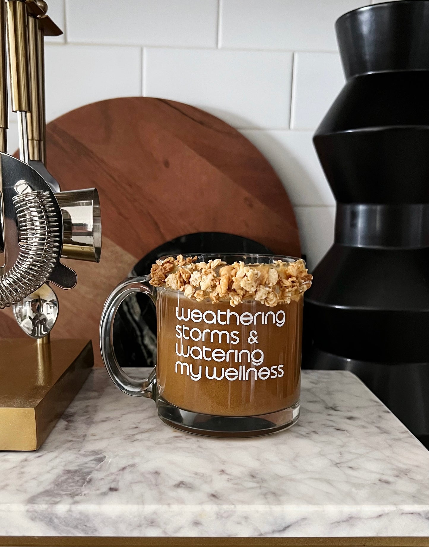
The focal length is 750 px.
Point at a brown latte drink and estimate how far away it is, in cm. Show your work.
Position in the image: (220, 342)
Endpoints: (192, 257), (249, 436)
Size in pixels = √((249 − 192)² + (436 − 257)²) = 188 px
Physical size ≈ 9.9 cm
Depth = focal length × physical size / size in pixels = 750 × 9.9 / 188 = 39.5 cm
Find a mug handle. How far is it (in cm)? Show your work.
Position in the image: (108, 339)
Endpoints: (122, 281), (128, 394)
Size in pixels = √((128 − 122)² + (394 − 281)²) = 113 px
Physical size ≈ 6.4 cm
Depth = focal length × physical size / size in pixels = 750 × 6.4 / 113 = 42.5 cm
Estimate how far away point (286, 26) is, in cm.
55.8
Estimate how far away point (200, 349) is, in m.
0.395
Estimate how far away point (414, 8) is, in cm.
45.5
